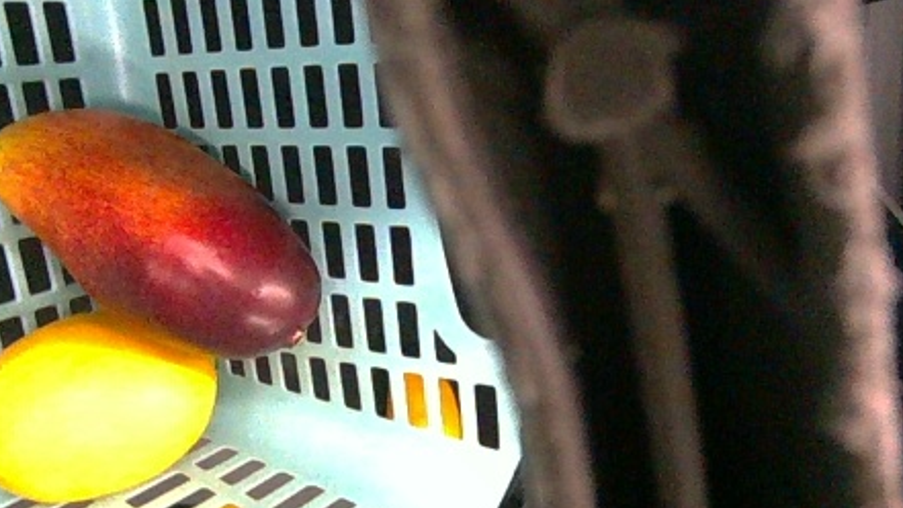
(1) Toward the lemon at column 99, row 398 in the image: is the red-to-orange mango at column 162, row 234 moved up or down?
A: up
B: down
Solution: B
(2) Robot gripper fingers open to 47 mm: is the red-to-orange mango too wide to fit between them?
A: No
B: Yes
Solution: B
